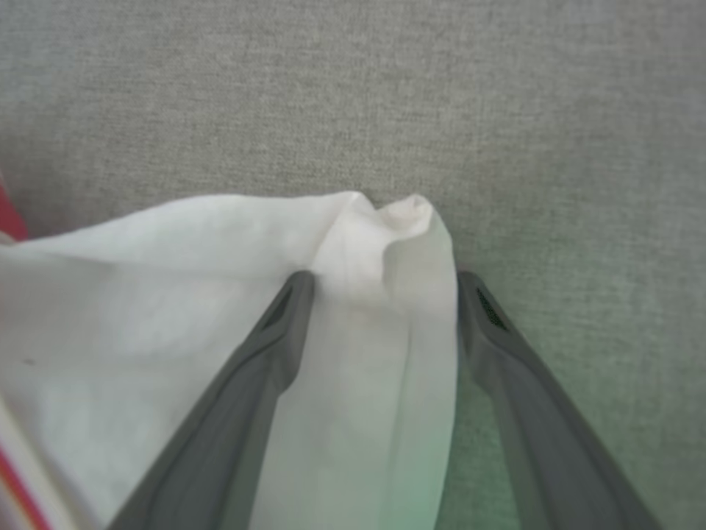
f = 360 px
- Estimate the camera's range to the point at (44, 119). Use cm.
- 11.8 cm
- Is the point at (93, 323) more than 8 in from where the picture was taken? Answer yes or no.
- no
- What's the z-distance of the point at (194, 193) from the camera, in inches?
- 4.2 in
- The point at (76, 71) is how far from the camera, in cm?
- 11.8 cm
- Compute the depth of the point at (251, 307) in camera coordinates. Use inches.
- 4.1 in
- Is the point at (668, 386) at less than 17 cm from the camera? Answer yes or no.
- yes
